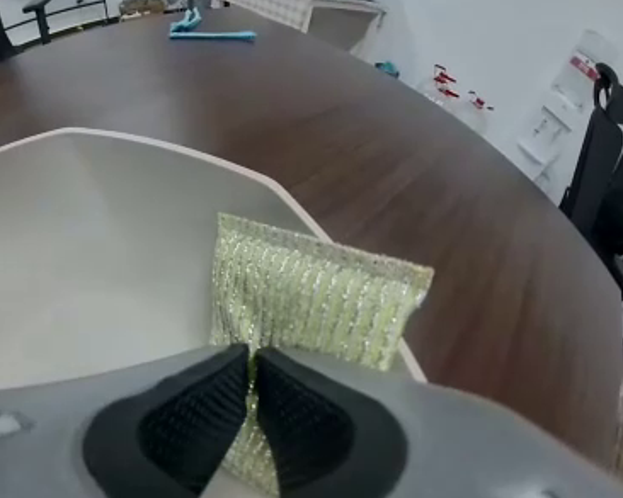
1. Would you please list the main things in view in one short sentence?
I can see a gripper holding a shiny yellowish scrubbing pad, a large white container, a dark brown table, a light blue object, some clear containers with red tops, and part of a black chair.
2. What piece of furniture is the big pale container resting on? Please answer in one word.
Table
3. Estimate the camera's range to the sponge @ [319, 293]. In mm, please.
117 mm
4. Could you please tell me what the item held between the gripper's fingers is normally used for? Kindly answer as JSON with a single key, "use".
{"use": "scrubbing and cleaning dishes or surfaces"}
